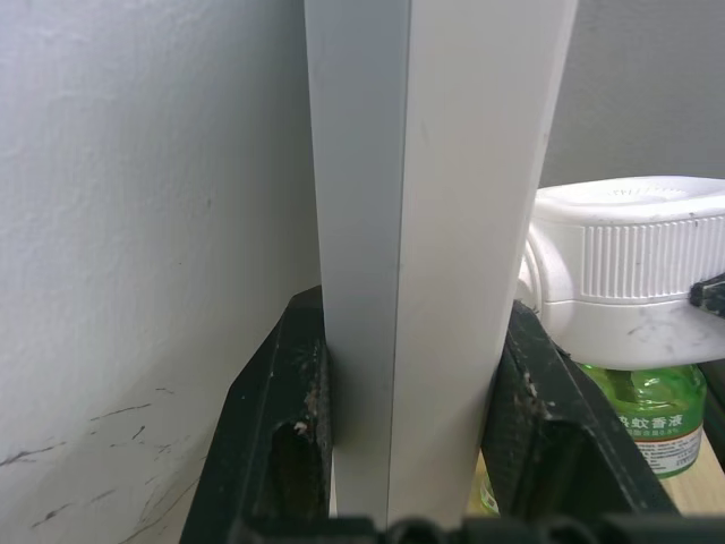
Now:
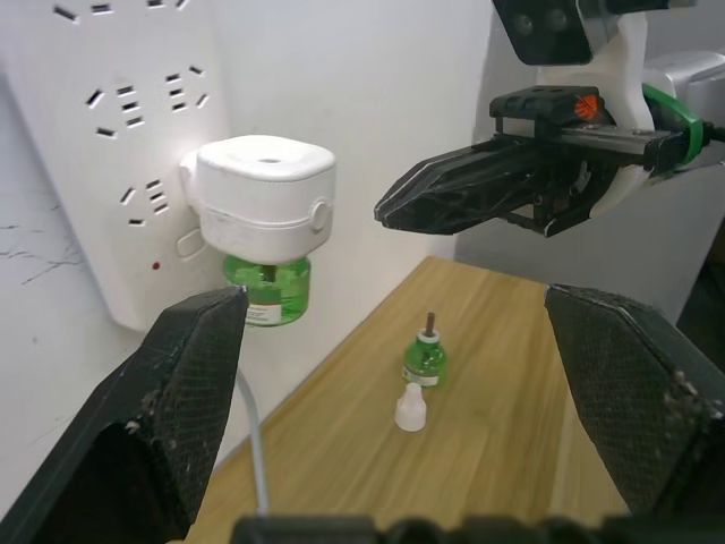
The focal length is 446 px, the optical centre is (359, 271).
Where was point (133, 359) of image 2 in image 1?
on the gripper
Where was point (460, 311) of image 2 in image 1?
hidden
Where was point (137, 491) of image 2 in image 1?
on the gripper
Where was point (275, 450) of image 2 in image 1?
out of view
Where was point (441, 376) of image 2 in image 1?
hidden
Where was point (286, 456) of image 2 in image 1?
out of view
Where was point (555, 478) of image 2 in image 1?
out of view
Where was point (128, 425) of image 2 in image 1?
on the gripper
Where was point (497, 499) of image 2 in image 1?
out of view
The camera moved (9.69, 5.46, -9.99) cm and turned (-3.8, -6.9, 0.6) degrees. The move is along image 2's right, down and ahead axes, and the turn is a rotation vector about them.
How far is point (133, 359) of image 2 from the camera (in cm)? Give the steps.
In image 1: it moves with the camera, so can't triangulate
Depth by eye ≈ 6.9 cm
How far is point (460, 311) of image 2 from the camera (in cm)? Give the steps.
In image 1: hidden, so can't triangulate
Depth by eye ≈ 58.0 cm
